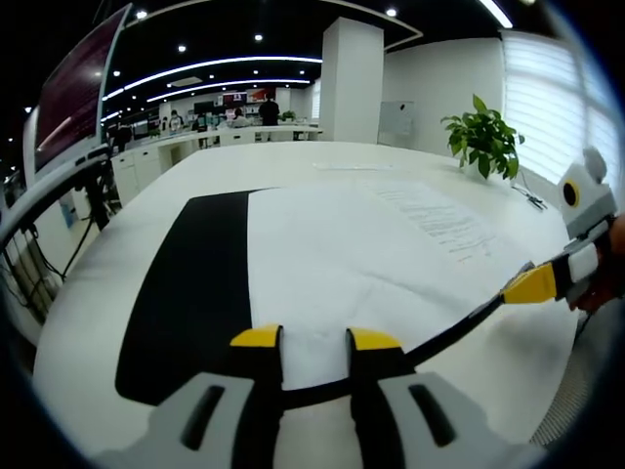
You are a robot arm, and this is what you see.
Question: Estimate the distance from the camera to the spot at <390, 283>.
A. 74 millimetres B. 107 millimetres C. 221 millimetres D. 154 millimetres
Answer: D

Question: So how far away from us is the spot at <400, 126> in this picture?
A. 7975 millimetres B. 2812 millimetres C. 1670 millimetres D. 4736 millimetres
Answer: B

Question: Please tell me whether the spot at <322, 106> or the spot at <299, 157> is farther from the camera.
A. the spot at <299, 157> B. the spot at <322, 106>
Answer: B

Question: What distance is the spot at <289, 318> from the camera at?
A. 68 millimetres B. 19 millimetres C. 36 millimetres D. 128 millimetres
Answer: D

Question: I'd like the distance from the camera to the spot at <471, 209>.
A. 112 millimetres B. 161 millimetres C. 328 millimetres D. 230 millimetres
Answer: C

